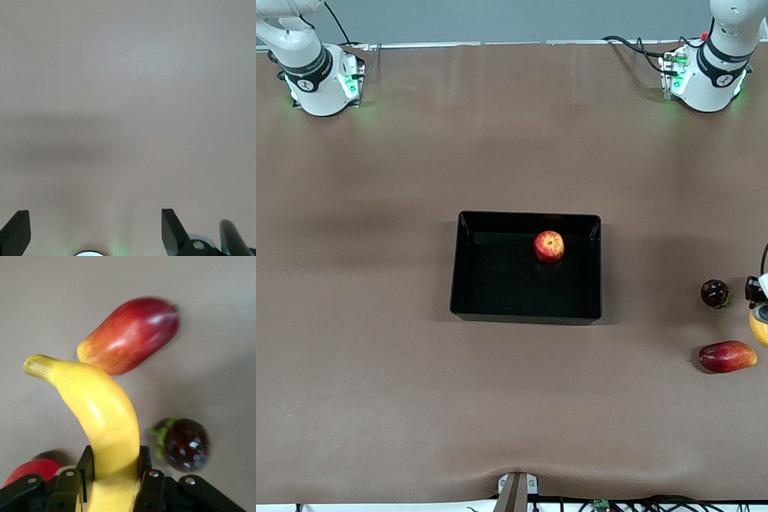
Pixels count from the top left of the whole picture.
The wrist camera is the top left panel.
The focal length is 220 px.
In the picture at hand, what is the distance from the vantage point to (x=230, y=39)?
61.3cm

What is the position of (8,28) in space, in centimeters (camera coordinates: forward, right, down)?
(57.1, -31.6, -26.6)

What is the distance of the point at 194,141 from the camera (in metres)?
0.662

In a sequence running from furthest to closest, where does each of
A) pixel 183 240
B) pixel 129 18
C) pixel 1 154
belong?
pixel 1 154, pixel 129 18, pixel 183 240

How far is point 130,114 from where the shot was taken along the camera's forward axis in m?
0.635

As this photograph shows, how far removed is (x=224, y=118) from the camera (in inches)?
25.74

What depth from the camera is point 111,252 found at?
0.719m

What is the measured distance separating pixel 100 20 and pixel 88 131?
29.9 cm

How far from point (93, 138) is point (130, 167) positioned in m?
0.140

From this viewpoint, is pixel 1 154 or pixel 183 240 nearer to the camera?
pixel 183 240

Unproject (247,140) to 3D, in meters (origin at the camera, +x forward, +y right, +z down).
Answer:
(0.670, 0.344, 0.035)

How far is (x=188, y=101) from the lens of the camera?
638mm

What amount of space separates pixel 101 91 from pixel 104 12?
202 millimetres

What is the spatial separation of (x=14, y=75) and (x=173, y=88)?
438mm

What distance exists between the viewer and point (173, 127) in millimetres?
650

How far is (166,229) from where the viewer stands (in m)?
0.140

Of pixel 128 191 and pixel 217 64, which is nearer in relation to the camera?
pixel 217 64

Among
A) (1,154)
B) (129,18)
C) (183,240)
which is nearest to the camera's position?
(183,240)

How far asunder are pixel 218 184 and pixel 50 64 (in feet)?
1.971

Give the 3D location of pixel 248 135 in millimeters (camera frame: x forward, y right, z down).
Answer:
(668, 344, 22)

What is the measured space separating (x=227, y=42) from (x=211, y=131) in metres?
0.244

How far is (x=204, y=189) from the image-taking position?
0.693 meters

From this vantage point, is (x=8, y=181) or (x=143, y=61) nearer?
(x=143, y=61)
